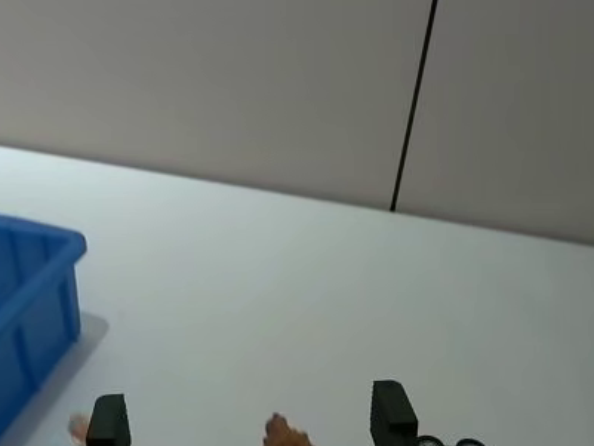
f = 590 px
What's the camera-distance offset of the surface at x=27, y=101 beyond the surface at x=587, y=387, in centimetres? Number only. 20.0
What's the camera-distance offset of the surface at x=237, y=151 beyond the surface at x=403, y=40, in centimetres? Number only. 7.6
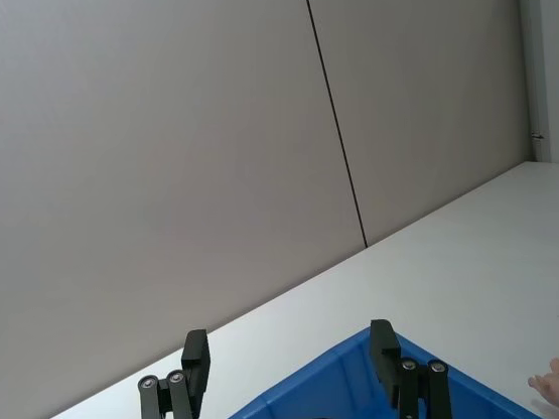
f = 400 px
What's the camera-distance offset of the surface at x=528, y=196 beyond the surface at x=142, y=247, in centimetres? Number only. 19.1
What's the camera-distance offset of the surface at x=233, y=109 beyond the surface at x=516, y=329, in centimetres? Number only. 10.7
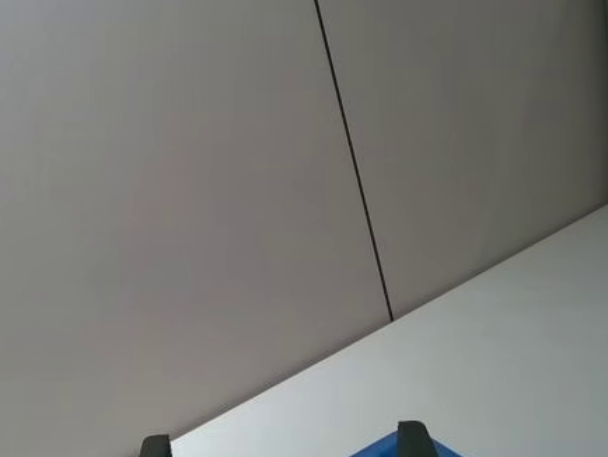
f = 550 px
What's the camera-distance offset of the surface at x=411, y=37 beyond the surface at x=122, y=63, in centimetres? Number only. 16.1
